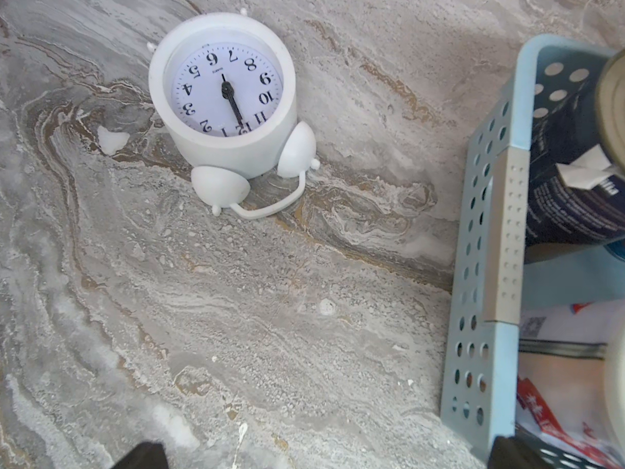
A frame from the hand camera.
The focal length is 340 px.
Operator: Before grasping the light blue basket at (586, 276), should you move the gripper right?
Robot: Yes.
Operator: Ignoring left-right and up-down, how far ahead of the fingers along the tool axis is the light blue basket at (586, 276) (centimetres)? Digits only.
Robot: 14.7
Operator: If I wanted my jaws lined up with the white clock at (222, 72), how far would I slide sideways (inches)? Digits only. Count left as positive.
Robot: 2.6
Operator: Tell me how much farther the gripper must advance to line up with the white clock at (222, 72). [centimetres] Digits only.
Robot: 18.1
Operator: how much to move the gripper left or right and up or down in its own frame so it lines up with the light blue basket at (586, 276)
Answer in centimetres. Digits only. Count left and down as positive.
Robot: [-18.3, 3.3]
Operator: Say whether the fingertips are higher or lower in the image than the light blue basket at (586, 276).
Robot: Lower.
